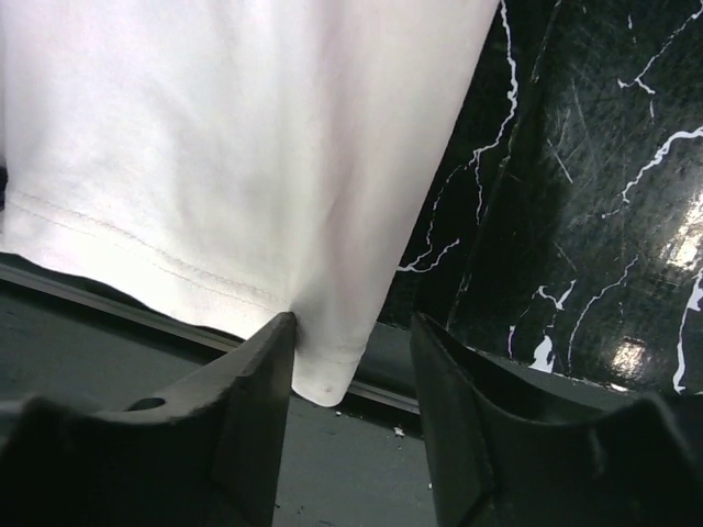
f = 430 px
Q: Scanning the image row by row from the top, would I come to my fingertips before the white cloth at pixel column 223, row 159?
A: no
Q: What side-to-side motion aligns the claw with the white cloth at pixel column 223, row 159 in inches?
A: left 1.6 inches
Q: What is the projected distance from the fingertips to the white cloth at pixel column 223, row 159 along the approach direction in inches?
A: 1.3 inches
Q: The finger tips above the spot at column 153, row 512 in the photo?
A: yes
